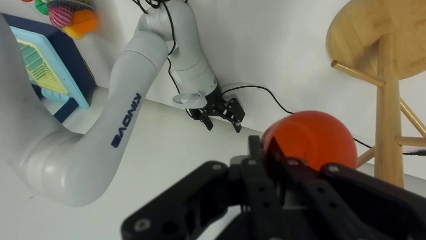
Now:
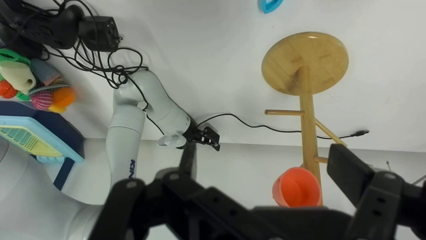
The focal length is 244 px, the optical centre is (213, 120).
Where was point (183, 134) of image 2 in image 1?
[205, 96]
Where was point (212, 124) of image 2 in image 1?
[240, 98]
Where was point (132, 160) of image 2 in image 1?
[138, 95]
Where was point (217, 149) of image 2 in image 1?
[238, 130]
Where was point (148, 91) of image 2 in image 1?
[179, 28]
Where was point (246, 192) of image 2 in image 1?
hidden
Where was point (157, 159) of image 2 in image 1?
[166, 126]
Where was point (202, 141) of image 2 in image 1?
[223, 114]
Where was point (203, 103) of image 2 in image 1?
[238, 67]
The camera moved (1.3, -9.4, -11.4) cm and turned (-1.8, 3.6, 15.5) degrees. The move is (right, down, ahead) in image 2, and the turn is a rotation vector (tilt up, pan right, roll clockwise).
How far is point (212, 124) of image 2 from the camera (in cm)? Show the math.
Same point in image 1: (240, 98)
Lens distortion: small
Corrected for the turn = (240, 98) rotated by (1.8, -3.6, -15.5) degrees = (217, 86)
Shift in y = 86 - 124 = -38 px
Pixels from centre = 86 - 120 = -34 px
Depth = (focal length × move down - pixels from centre × move ahead) / shift = (244 × (-9.4) - (-34) × (-11.4)) / (-38) = (-2293.6 - 387.6) / (-38) = -2681.2 / (-38) = 70.6 cm
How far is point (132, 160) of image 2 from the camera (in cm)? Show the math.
Same point in image 1: (138, 95)
Lens distortion: small
Corrected for the turn = (138, 95) rotated by (1.8, -3.6, -15.5) degrees = (116, 110)
Shift in y = 110 - 160 = -50 px
Pixels from centre = 110 - 120 = -10 px
Depth = (focal length × move down - pixels from centre × move ahead) / shift = (244 × (-9.4) - (-10) × (-11.4)) / (-50) = (-2293.6 - 114) / (-50) = -2407.6 / (-50) = 48.2 cm
